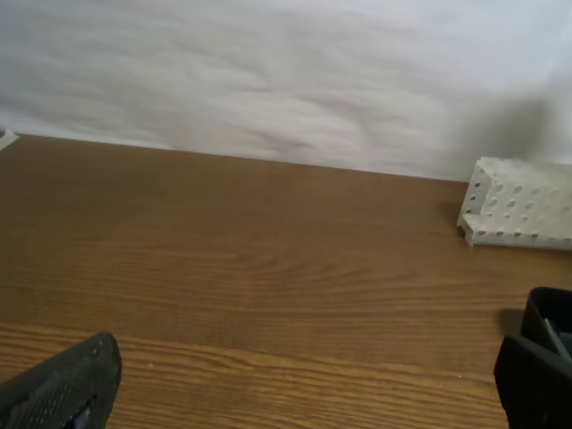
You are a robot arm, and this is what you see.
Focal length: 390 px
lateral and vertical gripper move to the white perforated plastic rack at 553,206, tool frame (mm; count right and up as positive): [276, -112]
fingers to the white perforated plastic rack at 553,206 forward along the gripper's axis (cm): 33.7
